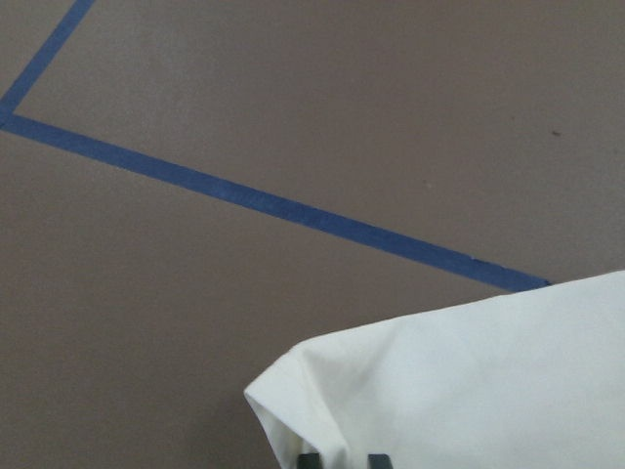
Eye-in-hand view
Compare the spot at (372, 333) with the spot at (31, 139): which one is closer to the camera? spot at (372, 333)
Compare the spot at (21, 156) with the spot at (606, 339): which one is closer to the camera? spot at (606, 339)
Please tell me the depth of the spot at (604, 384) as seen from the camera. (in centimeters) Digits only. 17.0
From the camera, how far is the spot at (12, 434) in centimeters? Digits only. 16.6
